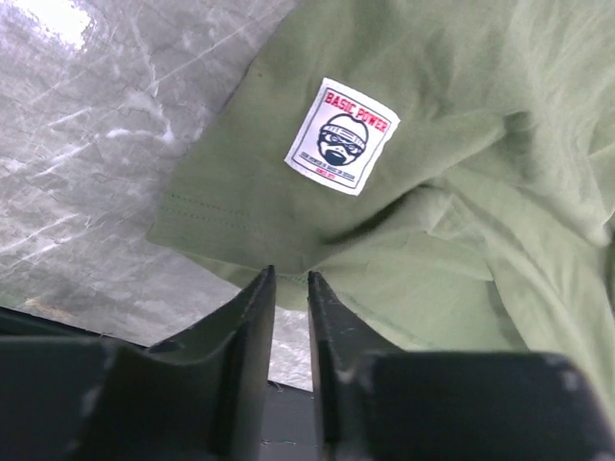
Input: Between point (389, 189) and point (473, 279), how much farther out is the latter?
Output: 8.8 cm
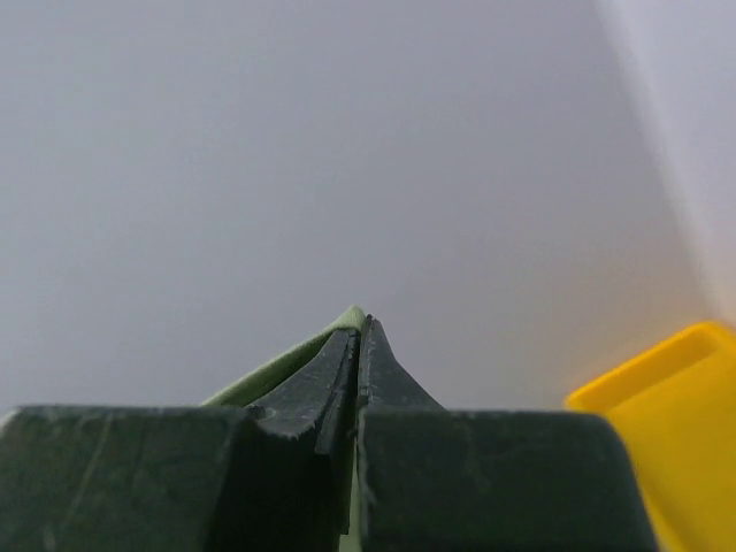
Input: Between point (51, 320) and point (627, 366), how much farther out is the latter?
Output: 13.0 cm
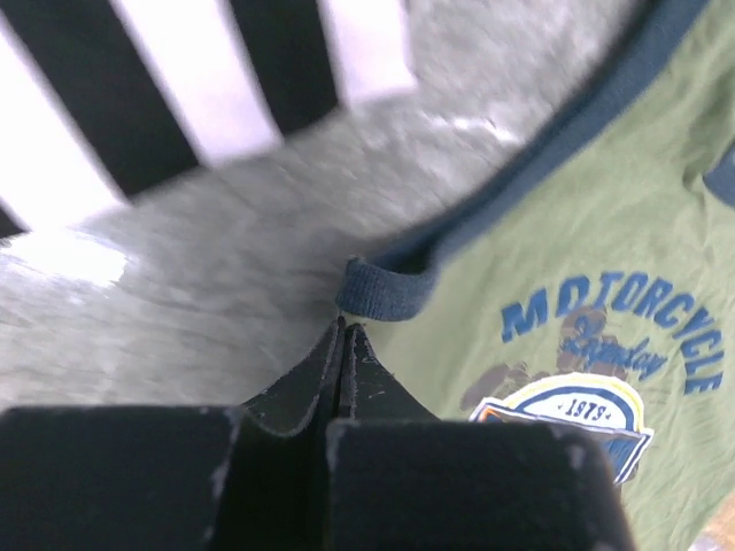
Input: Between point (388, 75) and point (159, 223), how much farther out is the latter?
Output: 6.0 cm
